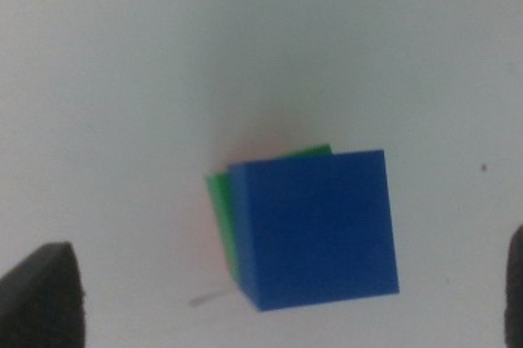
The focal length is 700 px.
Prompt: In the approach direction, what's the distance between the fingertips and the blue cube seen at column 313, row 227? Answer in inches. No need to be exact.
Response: 5

